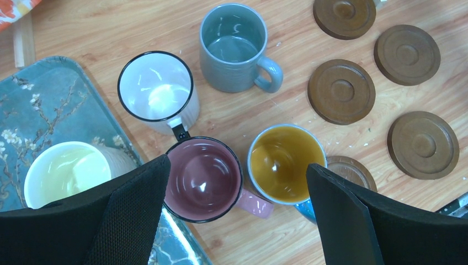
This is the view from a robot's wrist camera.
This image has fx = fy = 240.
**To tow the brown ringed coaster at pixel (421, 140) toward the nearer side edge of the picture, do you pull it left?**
no

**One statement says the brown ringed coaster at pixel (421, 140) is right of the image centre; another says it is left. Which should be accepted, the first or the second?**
the first

